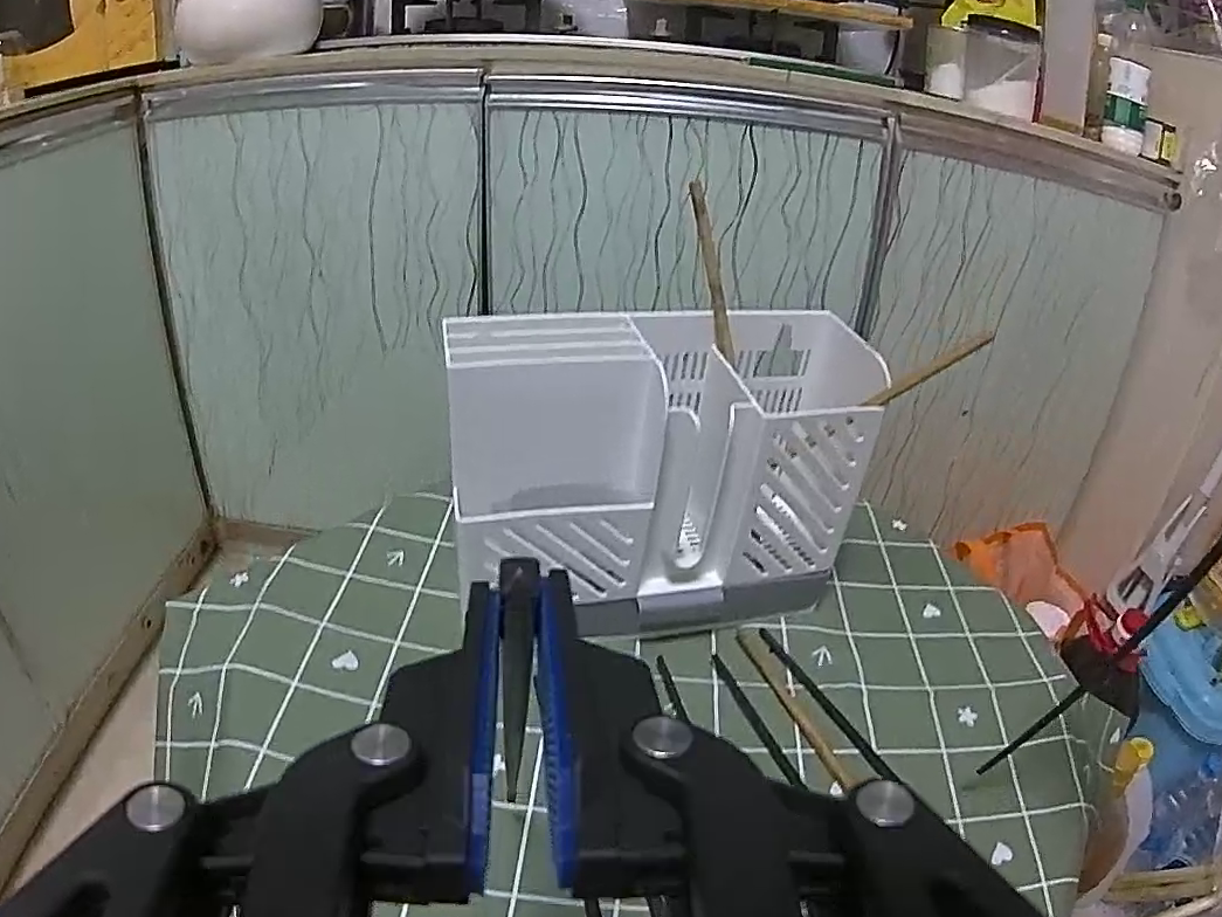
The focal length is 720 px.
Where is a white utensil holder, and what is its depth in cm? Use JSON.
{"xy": [688, 489], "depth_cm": 37.7}
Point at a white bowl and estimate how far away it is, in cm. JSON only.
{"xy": [266, 14], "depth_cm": 69.7}
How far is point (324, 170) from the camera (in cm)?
77.8
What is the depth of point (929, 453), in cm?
81.9
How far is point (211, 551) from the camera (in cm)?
110.7
